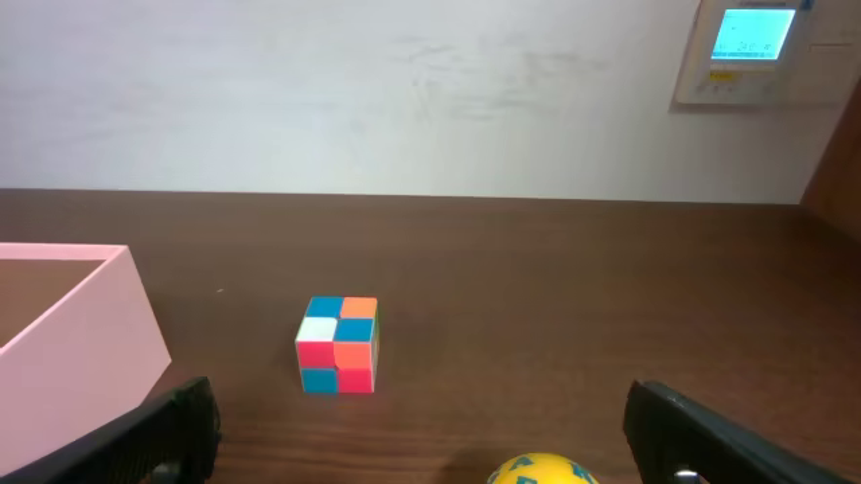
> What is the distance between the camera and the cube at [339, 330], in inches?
approx. 11.7 inches
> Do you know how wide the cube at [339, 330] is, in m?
approx. 0.053 metres
